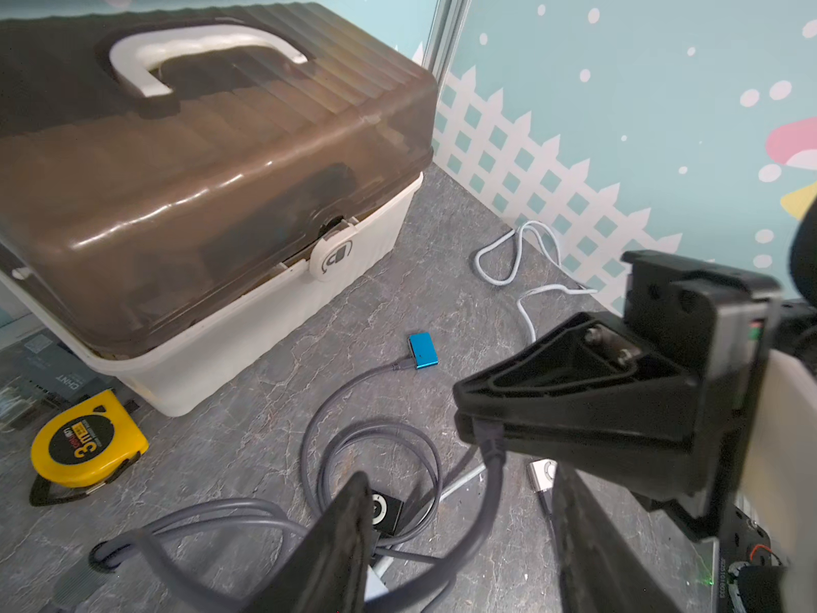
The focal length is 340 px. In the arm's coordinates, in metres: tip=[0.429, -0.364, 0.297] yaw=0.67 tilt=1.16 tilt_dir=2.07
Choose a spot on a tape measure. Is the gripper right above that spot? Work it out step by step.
Tape measure: at (87, 445)
Where the gripper would land: (344, 551)
Offset right in the image ~ -0.205 m
Offset up in the image ~ 0.057 m
Image right, in the arm's axes = (cos(yaw), sin(yaw)) = (cos(0.67), sin(0.67)) = (0.784, 0.621)
Image up, in the arm's axes = (-sin(yaw), cos(yaw)) = (-0.621, 0.784)
Move = offset right * image right + offset up * image up = -0.205 * (0.784, 0.621) + 0.057 * (-0.621, 0.784) = (-0.196, -0.083) m
Goal = tip + move = (0.429, -0.364) + (-0.196, -0.083) = (0.233, -0.447) m
Distance to move = sqrt((-0.196)**2 + (-0.083)**2) = 0.213 m
Lined up (within 0.02 m)? 0.213 >= 0.02, so no
